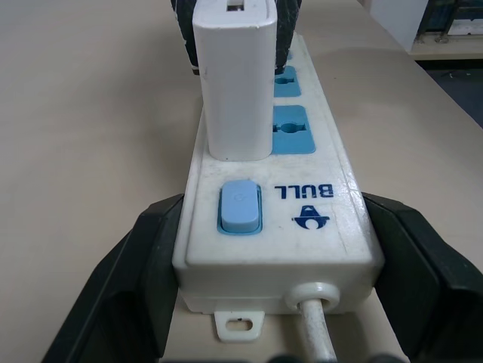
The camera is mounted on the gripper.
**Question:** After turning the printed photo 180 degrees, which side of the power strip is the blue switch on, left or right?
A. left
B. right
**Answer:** B. right

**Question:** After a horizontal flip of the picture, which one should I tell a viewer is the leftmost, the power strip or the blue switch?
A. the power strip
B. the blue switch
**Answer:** A. the power strip

